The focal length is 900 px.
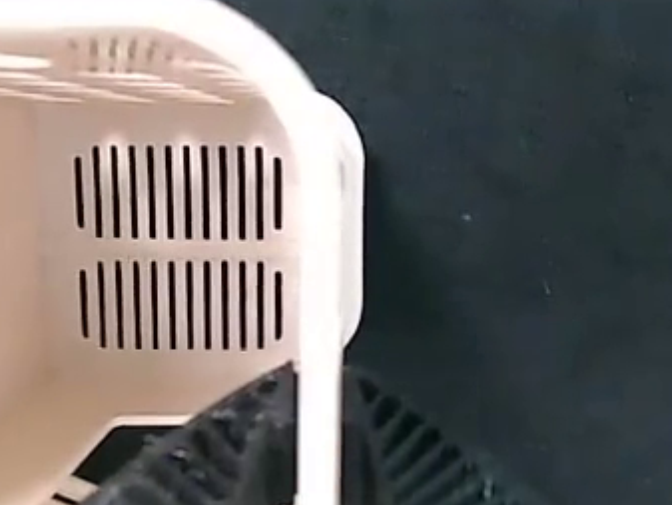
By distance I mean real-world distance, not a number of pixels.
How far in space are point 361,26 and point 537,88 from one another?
0.162ft

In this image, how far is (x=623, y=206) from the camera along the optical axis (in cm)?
23.7

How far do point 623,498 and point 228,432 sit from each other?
0.152 m

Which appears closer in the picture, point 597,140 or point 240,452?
point 240,452

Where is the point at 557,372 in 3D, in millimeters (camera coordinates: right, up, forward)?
(59, -32, 237)

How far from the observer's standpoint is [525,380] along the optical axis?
237 mm

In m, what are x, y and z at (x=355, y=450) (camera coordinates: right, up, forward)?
(0.003, -0.027, 0.121)

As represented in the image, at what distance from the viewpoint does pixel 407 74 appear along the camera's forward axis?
24.2cm

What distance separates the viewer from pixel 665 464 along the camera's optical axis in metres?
0.235

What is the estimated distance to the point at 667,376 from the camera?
23.5cm

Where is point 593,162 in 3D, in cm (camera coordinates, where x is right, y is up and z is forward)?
(6.8, 2.4, 23.8)

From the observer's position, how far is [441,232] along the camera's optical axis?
0.240m

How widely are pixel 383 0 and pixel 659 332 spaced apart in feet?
0.374

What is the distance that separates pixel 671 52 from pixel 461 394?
106 mm

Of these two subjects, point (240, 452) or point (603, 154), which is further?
point (603, 154)

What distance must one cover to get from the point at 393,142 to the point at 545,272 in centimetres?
5.3

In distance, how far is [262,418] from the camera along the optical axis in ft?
0.402

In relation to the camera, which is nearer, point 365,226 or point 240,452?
point 240,452

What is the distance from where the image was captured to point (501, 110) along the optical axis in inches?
9.45

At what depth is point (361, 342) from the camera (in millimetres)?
239

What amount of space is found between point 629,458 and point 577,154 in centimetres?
8.1
